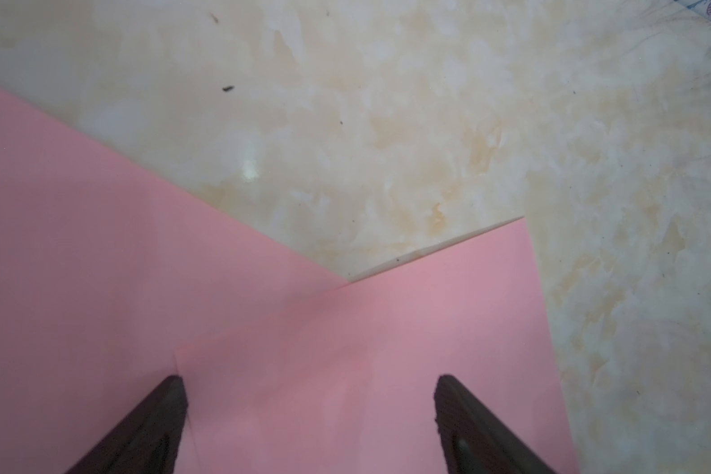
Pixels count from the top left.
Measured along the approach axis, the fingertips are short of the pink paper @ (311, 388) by 1.4 cm.
